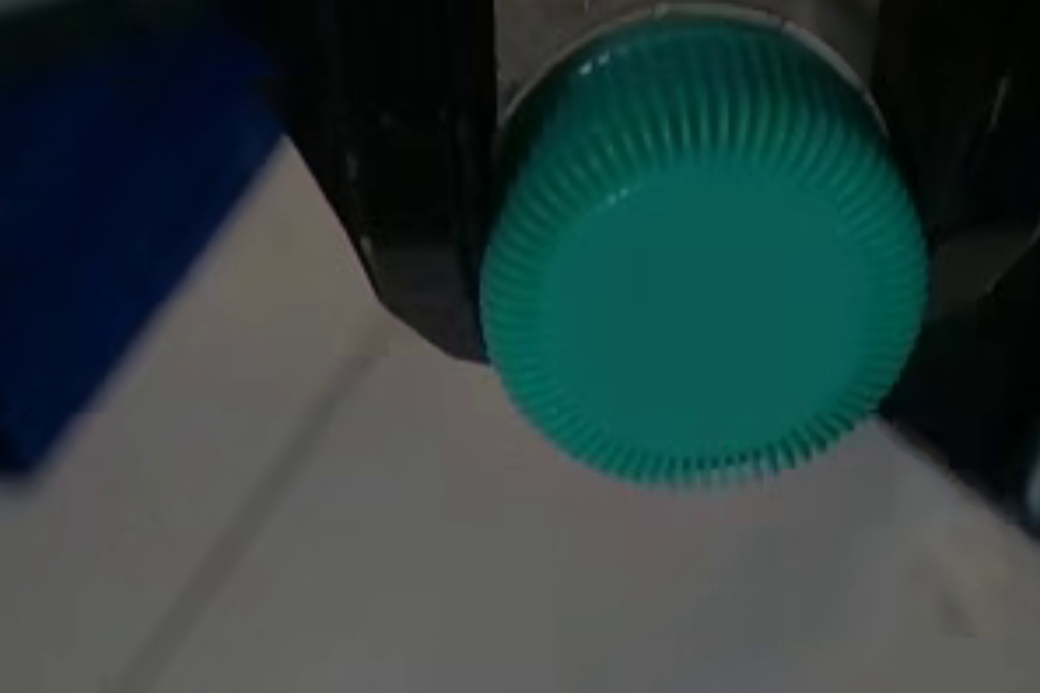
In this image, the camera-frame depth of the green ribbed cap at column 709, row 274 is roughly 8 centimeters.
